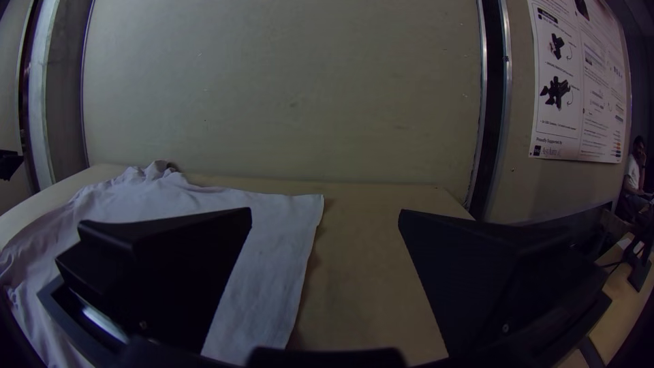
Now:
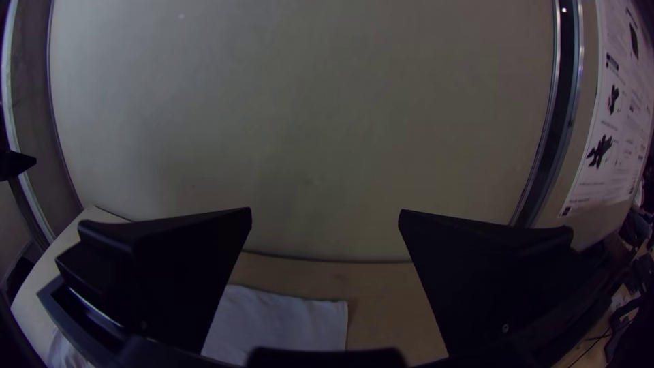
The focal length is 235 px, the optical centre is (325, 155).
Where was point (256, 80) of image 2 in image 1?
[262, 36]
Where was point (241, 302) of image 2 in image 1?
[228, 198]
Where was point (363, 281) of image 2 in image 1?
[340, 191]
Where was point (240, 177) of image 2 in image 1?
[244, 106]
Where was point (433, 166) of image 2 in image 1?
[387, 90]
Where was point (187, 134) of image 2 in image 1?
[208, 77]
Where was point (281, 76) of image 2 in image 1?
[278, 33]
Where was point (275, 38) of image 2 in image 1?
[276, 11]
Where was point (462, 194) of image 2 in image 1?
[418, 116]
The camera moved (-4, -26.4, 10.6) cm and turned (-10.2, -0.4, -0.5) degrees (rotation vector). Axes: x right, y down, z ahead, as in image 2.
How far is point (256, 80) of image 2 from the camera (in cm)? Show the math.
Same point in image 1: (262, 36)
Lens distortion: too large to triangulate
Depth ≈ 35.0 cm
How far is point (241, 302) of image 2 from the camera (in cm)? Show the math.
Same point in image 1: (228, 198)
Lens distortion: too large to triangulate
Depth ≈ 35.0 cm
